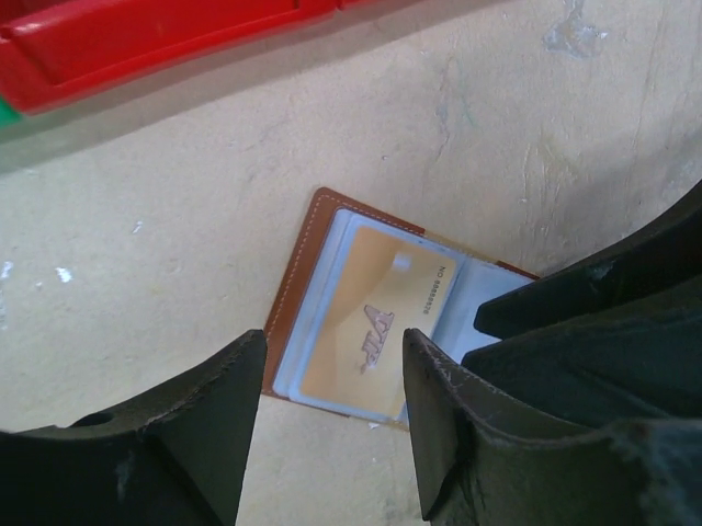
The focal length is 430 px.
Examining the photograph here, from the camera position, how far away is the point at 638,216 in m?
0.245

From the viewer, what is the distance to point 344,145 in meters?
0.201

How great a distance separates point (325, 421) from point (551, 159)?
0.184 meters

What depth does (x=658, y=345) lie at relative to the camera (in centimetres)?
12.0

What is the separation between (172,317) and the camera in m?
0.196

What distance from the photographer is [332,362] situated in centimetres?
20.6

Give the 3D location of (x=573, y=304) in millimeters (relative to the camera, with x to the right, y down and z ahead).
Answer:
(87, 15, 169)

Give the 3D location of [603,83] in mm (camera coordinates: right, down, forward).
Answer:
(133, -98, 226)

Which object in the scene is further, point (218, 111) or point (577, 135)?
point (577, 135)

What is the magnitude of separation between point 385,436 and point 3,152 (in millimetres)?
220

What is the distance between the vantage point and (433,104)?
20.7 cm

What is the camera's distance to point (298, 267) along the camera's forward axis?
203mm

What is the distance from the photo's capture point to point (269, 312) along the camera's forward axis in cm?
20.6

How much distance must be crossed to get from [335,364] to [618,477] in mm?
177

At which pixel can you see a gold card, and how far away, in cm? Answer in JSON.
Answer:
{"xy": [378, 329], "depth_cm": 20.9}

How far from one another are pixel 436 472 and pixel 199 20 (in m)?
0.158

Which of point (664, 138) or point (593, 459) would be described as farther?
point (664, 138)

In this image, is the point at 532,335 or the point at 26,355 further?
the point at 26,355
